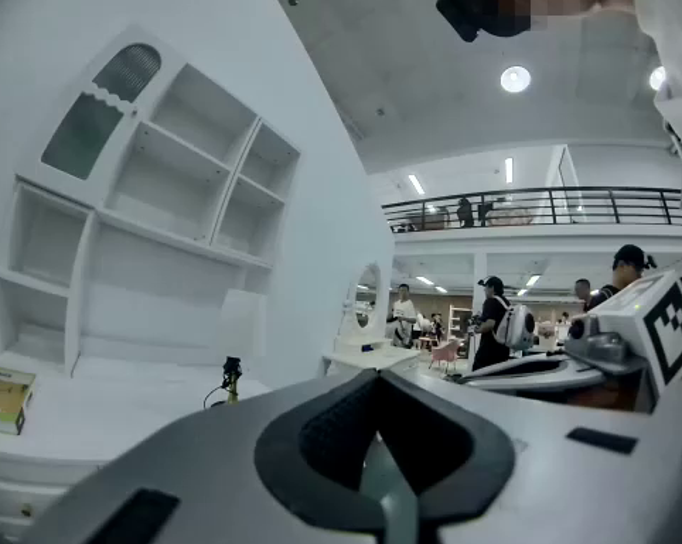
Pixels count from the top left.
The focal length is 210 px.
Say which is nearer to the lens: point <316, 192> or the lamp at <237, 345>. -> The lamp at <237, 345>.
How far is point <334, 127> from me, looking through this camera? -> ~5.4 feet.
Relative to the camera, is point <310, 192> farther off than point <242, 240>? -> Yes.
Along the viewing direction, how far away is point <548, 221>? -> ~10.0 feet.
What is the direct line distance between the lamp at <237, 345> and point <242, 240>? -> ~2.3 feet.
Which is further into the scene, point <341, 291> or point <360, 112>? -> Point <360, 112>.
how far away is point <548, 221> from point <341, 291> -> ~14.8 feet.
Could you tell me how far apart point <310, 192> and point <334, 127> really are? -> ~2.4 feet.
